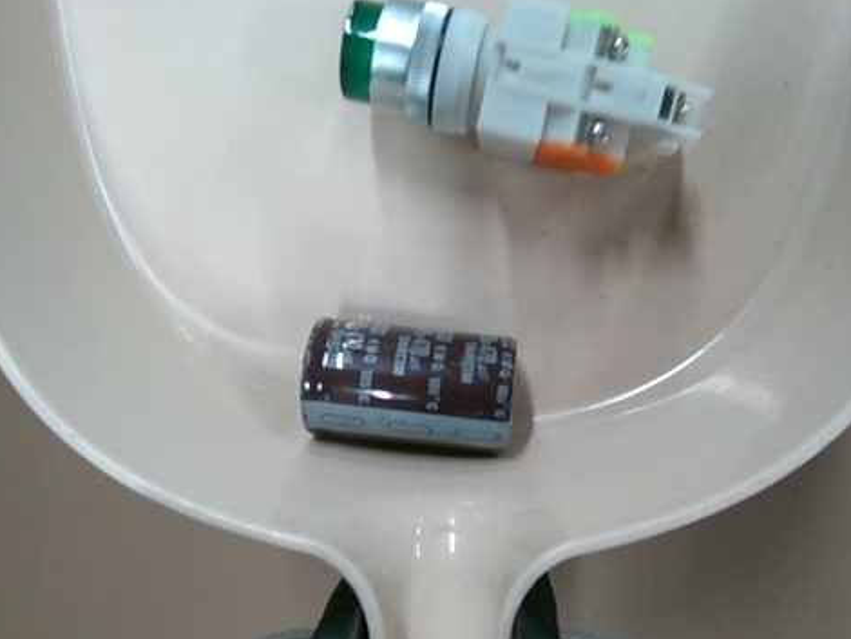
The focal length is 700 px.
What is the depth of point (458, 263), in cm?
20.5
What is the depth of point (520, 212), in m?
0.203
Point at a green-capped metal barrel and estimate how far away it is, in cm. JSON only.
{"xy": [397, 58], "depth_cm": 17.9}
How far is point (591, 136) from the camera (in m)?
0.183
